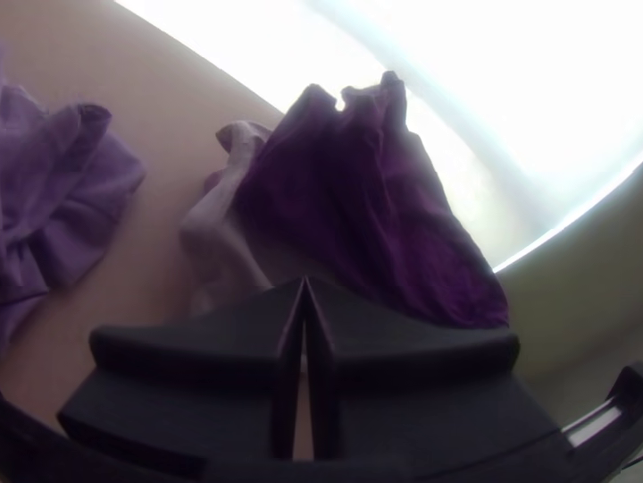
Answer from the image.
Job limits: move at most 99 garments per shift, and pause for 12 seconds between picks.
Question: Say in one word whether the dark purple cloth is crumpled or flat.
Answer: Crumpled

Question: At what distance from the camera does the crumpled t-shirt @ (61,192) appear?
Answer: around 15.6 centimeters

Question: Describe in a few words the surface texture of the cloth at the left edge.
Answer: Soft folds and wrinkles

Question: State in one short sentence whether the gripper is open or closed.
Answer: The gripper is closed or nearly closed, with only a narrow gap between its jaws.

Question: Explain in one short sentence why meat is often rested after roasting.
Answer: Resting helps the meat keep its juices when it is sliced.

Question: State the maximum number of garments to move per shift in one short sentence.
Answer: At most 99 garments may be moved per shift.

